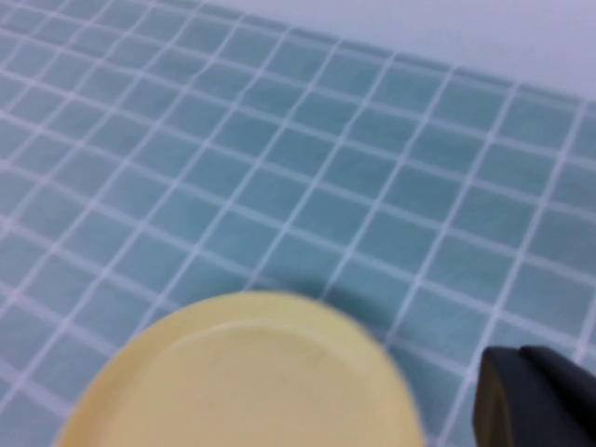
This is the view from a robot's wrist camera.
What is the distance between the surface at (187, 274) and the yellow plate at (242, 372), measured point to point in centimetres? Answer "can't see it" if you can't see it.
Approx. 7.9 cm.

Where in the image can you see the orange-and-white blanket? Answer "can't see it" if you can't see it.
can't see it

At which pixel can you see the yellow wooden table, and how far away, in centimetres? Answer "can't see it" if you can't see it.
can't see it

